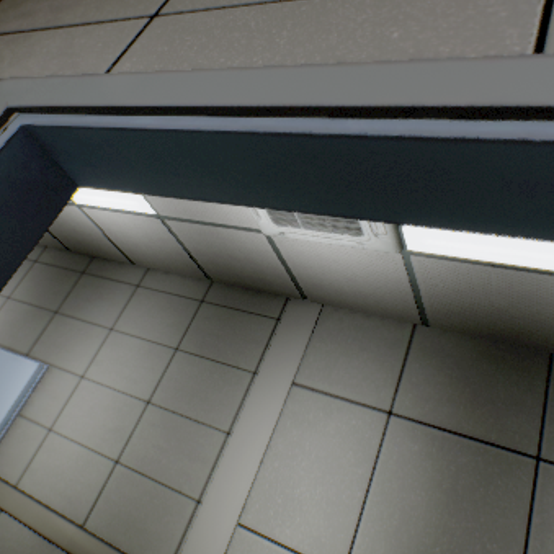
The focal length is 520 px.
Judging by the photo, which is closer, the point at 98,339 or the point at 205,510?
the point at 205,510

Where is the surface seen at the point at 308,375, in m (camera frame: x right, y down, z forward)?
(0.24, 0.73, 4.12)

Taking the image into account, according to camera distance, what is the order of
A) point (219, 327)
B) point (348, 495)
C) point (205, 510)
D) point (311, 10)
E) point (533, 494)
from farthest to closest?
1. point (219, 327)
2. point (205, 510)
3. point (348, 495)
4. point (533, 494)
5. point (311, 10)

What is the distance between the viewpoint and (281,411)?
13.2 ft

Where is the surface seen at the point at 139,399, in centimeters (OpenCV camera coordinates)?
(-115, 100, 453)

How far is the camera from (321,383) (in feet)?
13.3

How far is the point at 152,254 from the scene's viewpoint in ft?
16.2

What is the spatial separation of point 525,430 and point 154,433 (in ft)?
8.82

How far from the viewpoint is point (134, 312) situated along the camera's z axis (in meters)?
5.08

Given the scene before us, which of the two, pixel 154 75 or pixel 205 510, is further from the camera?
pixel 205 510

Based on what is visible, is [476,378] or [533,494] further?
[476,378]

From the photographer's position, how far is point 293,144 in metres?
0.77

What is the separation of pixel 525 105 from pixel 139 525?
409 cm

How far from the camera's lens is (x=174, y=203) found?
3870 millimetres

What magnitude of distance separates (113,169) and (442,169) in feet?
2.23

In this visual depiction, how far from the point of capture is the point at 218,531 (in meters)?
3.72

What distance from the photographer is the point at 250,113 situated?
79 centimetres

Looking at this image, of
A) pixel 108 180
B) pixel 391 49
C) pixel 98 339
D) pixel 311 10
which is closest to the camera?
pixel 391 49

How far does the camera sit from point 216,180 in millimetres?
945

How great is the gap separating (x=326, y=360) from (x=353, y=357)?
8.5 inches

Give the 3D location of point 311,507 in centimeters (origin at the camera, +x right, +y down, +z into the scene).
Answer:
(22, 148, 362)

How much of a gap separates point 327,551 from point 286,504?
0.38m

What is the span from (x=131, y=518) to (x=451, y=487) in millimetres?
2253
